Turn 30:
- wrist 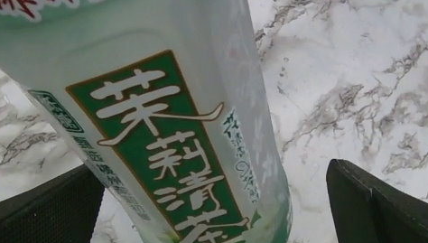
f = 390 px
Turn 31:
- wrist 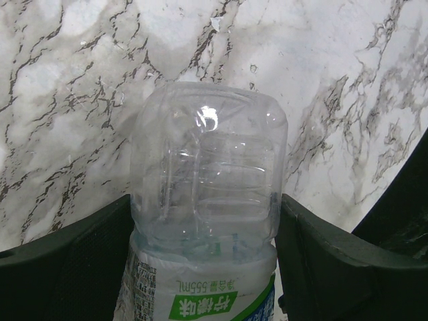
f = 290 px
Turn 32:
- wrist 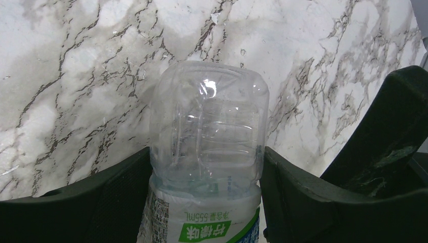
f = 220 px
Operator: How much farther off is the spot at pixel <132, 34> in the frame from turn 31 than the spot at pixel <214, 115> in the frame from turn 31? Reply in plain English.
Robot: I'd say 30 mm.
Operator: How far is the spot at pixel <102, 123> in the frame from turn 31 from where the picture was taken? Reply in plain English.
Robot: Maybe 147 mm.
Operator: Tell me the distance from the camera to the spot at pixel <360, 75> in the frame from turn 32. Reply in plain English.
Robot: Approximately 302 mm.
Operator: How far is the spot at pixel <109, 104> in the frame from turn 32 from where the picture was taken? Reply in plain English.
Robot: The spot at pixel <109, 104> in the frame from turn 32 sits about 142 mm away.
